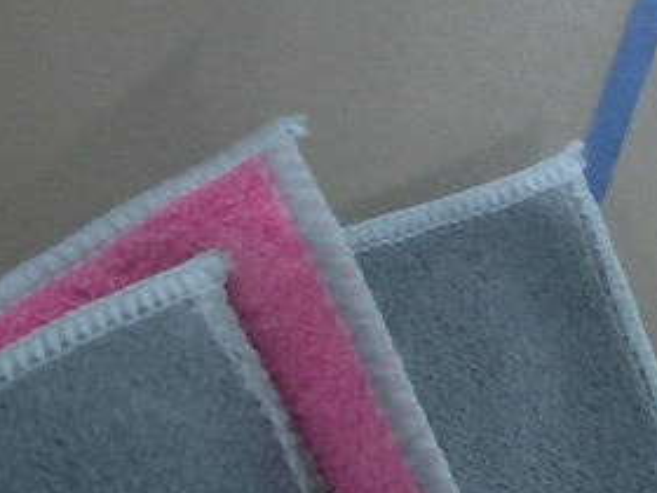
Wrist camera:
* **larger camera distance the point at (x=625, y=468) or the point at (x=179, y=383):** the point at (x=625, y=468)
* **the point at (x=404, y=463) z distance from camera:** 0.185 meters
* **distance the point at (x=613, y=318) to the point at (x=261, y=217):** 0.084 meters
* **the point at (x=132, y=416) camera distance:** 0.193 meters
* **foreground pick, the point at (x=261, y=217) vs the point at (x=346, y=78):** the point at (x=261, y=217)
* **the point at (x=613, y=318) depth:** 0.231 meters
